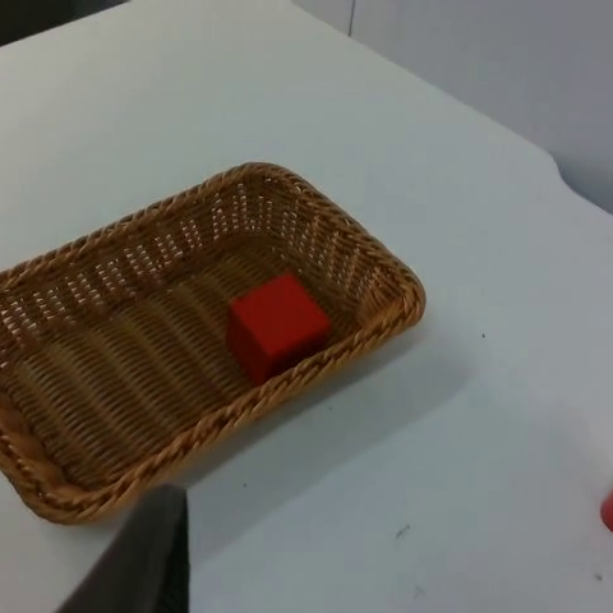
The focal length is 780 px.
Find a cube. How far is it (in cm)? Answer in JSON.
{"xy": [277, 327], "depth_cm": 49.9}
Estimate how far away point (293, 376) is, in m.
0.480
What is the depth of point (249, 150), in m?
0.727
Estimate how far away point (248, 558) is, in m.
0.465
